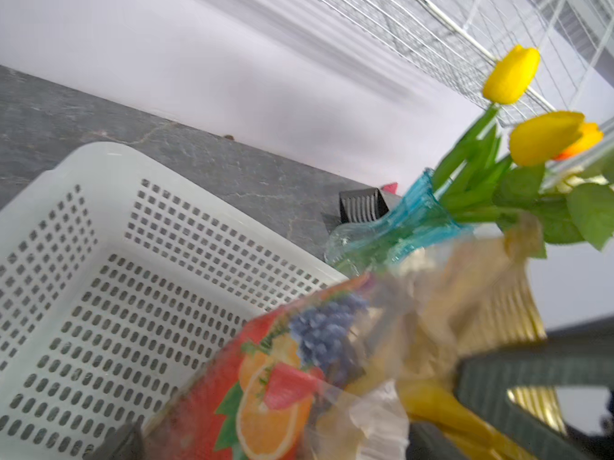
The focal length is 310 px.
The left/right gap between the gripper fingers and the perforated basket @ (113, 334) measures 153 millimeters to the left.
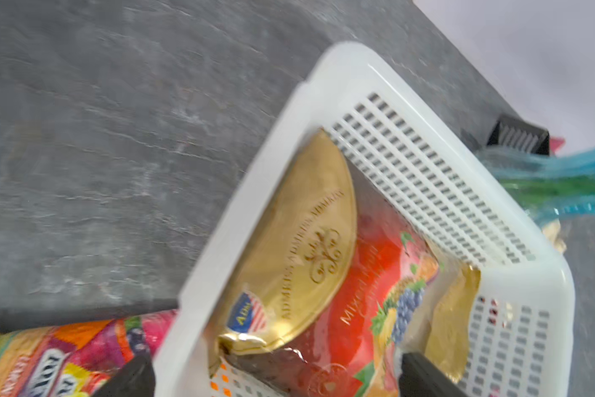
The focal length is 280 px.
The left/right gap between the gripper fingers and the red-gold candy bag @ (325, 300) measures 40 millimeters to the right.
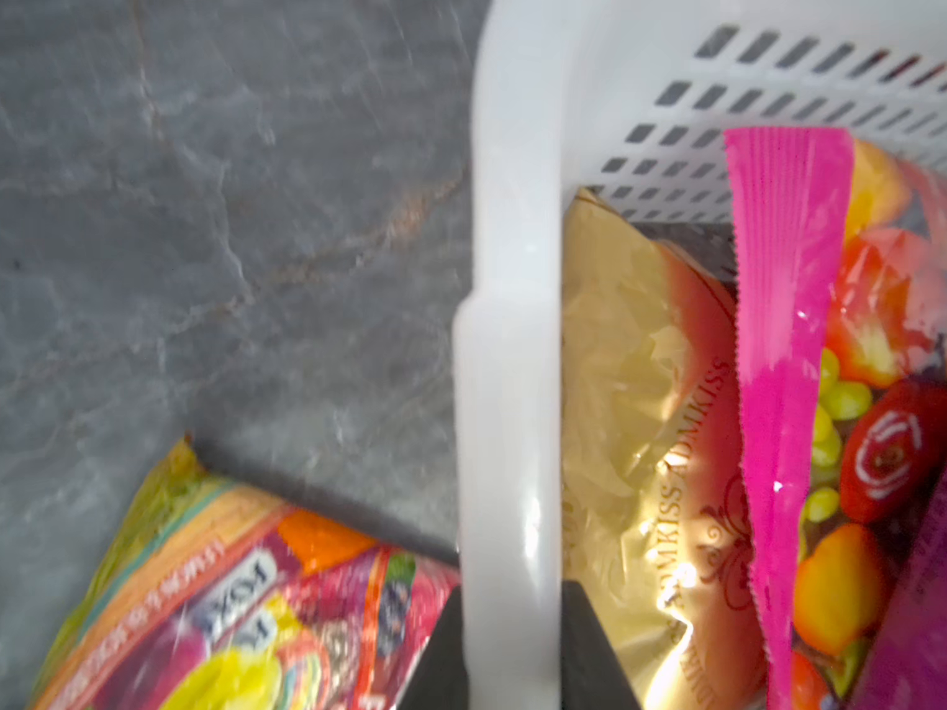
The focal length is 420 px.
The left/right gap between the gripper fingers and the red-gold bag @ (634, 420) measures 35 millimeters to the right.
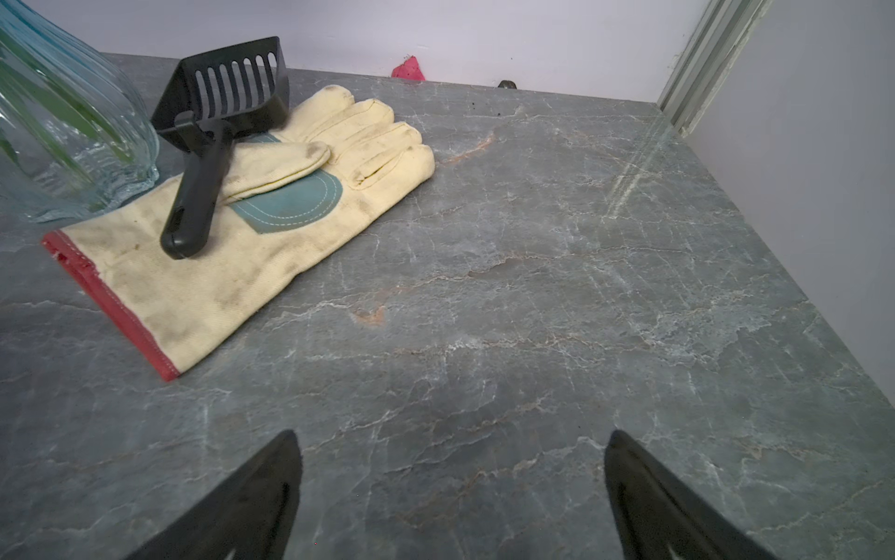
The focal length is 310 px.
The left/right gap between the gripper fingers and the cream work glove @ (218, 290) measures 128 millimeters to the left.
